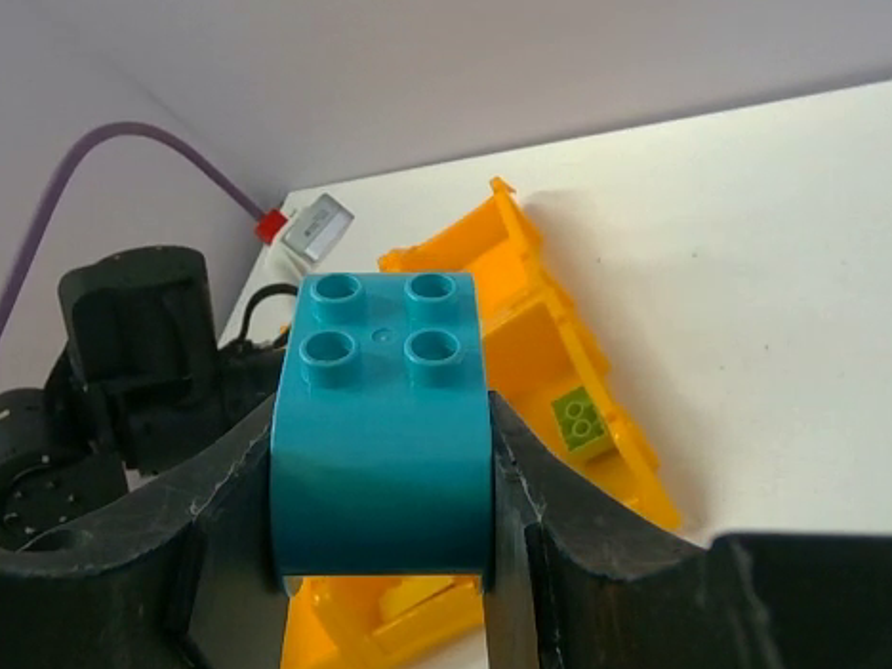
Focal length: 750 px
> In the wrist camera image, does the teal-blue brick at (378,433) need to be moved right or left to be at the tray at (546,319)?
Right
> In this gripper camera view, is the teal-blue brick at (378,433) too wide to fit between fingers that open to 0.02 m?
Yes
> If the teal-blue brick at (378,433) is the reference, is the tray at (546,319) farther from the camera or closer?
Farther
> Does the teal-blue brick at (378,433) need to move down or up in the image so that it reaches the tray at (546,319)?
Up
